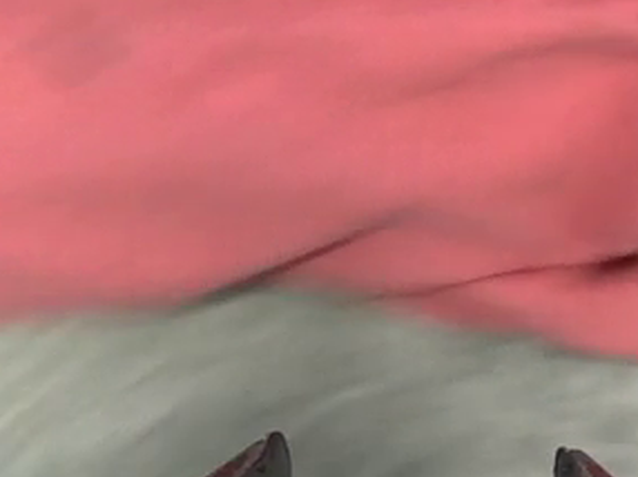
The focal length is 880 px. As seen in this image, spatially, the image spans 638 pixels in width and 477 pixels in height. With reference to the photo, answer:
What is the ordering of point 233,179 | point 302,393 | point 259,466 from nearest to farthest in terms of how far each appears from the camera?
point 259,466
point 233,179
point 302,393

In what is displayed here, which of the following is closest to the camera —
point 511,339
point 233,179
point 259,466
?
point 259,466

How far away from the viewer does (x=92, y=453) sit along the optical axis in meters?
0.221

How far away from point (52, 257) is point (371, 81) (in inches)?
3.42

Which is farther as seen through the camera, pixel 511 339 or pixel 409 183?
pixel 511 339

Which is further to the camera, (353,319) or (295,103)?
(353,319)

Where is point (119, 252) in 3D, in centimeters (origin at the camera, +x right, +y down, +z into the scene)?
(-4.7, 0.4, 21.9)

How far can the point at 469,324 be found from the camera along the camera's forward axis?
0.254 meters

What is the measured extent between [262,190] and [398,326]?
0.063 metres

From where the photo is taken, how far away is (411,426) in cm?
24.7

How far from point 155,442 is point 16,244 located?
0.058m

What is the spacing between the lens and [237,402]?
0.234 meters

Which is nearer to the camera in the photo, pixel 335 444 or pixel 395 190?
pixel 395 190

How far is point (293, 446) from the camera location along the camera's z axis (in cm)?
23.6

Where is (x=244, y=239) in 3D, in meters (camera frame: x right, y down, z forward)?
(-0.017, 0.001, 0.216)

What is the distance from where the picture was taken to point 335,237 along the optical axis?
8.59 inches

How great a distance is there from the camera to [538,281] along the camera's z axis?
241 mm

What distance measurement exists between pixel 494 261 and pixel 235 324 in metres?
0.071

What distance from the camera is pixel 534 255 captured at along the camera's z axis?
0.769ft

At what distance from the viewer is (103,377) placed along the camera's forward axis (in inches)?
8.86

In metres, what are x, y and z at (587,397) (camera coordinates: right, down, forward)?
(0.085, 0.050, 0.266)

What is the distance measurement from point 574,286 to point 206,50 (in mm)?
116
